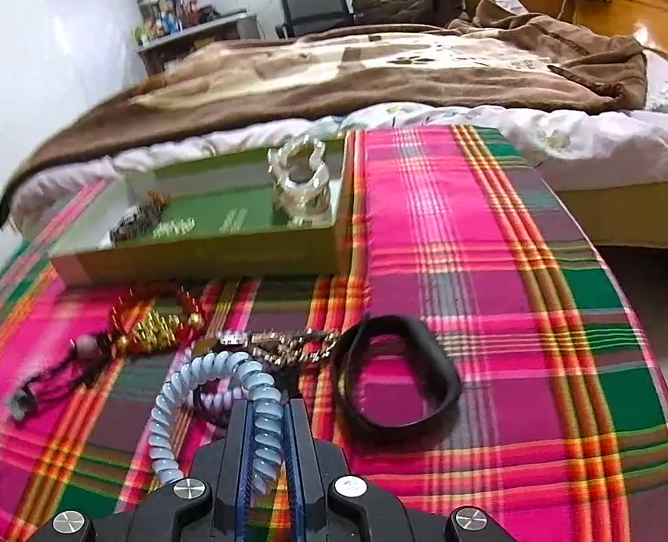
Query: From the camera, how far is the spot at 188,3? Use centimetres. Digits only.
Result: 217.2
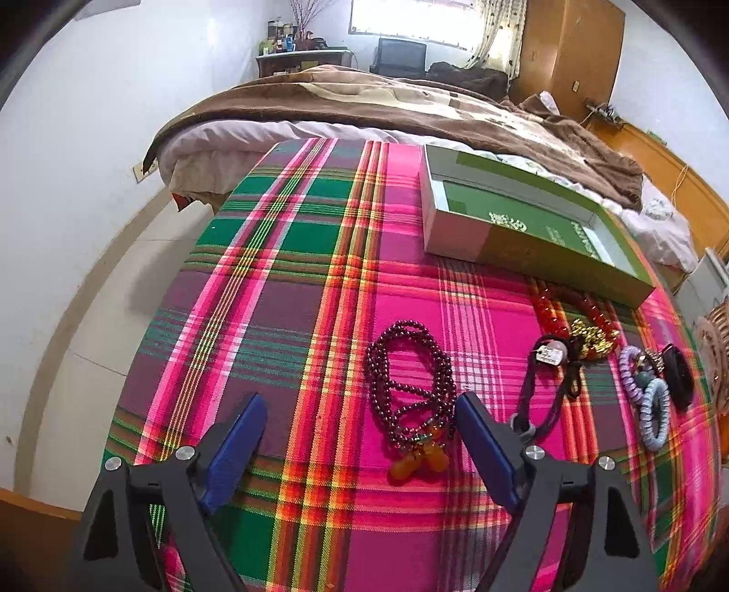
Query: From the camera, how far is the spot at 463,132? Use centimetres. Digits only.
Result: 56.1
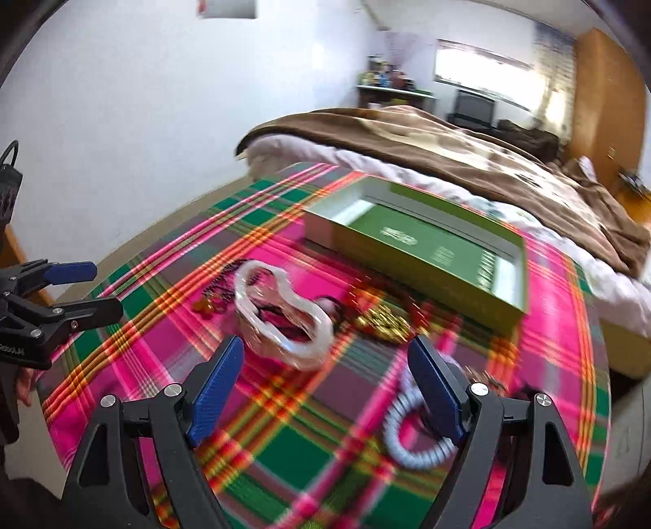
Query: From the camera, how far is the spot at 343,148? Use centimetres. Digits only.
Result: 66.3
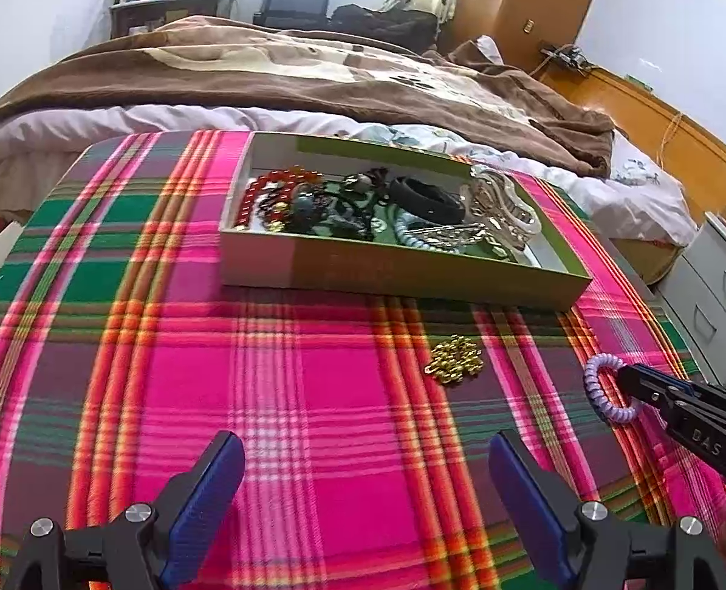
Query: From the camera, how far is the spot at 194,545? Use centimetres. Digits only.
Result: 6.8
